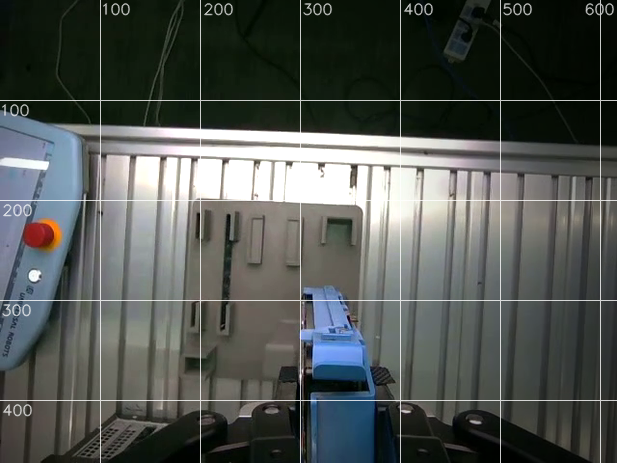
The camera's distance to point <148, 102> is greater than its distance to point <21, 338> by 36 in.
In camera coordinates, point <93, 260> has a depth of 19 in.
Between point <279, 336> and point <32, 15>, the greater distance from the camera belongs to point <32, 15>.
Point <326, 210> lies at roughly 18 in from the camera.
